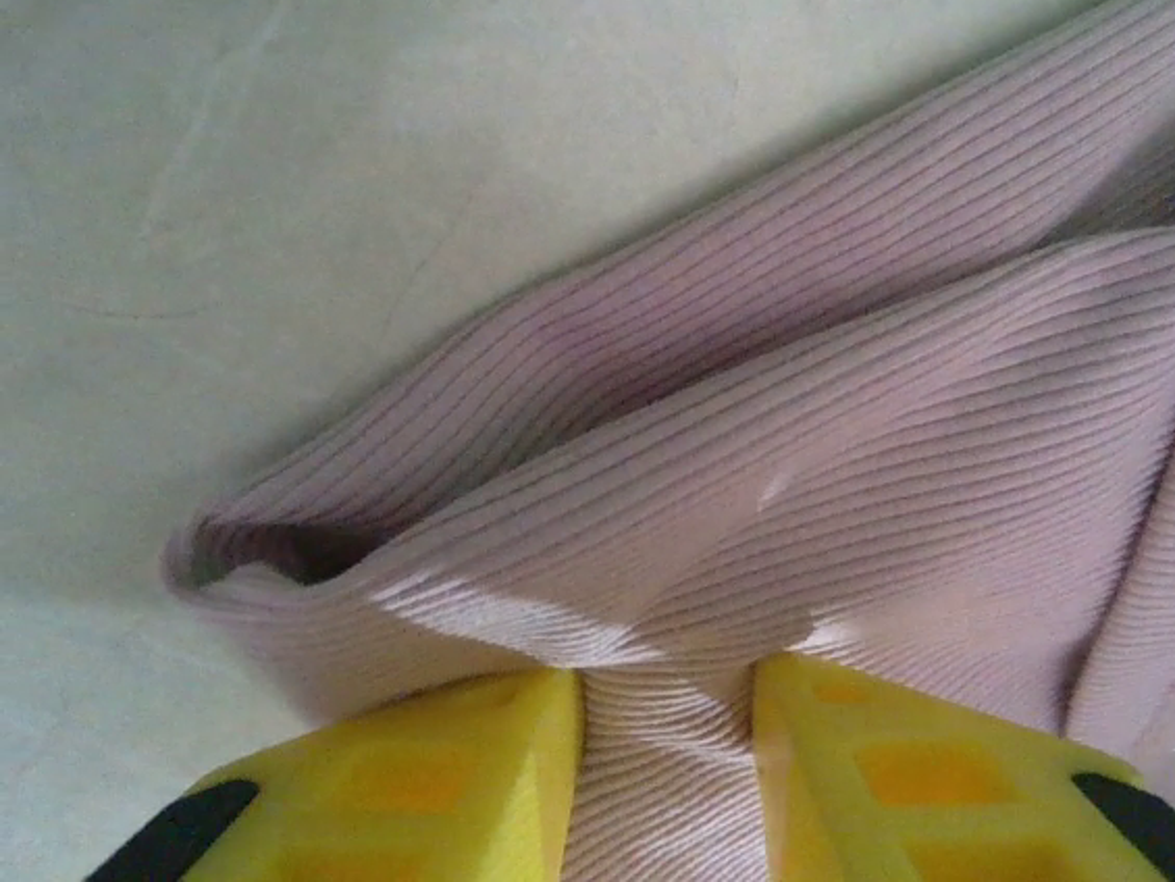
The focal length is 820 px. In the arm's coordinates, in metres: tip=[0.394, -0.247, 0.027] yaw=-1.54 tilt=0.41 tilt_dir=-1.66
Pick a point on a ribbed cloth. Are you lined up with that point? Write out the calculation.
Ribbed cloth: pixel (857, 419)
Going straight down, the gripper lands at: (660, 694)
Gap right in the image ≈ 0.018 m
Gap up in the image ≈ 0.035 m
Image right, in the arm's axes = (cos(yaw), sin(yaw)) = (cos(-1.54), sin(-1.54)) = (0.031, -1.000)
Image up, in the arm's axes = (-sin(yaw), cos(yaw)) = (1.000, 0.031)
Move = gap right × image right + gap up × image up = 0.018 × (0.031, -1.000) + 0.035 × (1.000, 0.031) = (0.036, -0.017) m
New position = tip + move = (0.394, -0.247) + (0.036, -0.017) = (0.430, -0.264) m
Length of the move = √(0.036² + (-0.017)²) = 0.040 m
Lined up (within 0.02 m)? 0.040 ≥ 0.02, so no
